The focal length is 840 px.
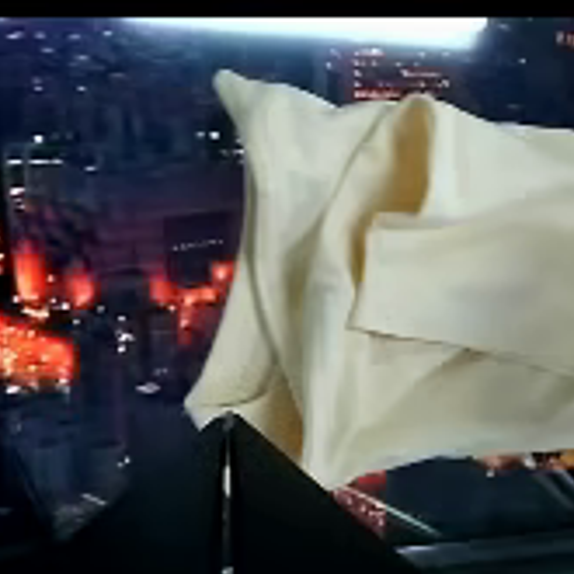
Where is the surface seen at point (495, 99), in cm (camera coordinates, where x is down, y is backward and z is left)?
(-9.3, -42.8, -10.3)

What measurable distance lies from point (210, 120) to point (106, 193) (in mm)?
58

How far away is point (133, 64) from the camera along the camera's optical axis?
14.43 inches

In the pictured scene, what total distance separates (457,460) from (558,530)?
0.08 m

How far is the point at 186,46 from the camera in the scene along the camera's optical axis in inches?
14.67

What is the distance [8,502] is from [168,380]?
0.309 feet

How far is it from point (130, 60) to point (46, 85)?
3.8cm

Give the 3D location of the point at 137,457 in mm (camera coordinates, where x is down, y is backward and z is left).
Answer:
(83, -398, 72)

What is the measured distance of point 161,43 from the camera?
14.50 inches

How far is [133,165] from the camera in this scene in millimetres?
375

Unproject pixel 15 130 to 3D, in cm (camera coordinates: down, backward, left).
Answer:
(-6.8, -35.4, 11.6)

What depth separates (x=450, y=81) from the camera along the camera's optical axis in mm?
418

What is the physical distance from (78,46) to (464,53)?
0.609 feet

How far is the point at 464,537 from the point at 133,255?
246mm

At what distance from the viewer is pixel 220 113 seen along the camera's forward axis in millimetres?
383

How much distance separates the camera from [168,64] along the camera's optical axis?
0.37 metres

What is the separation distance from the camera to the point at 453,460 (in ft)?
1.51

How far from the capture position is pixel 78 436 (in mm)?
387
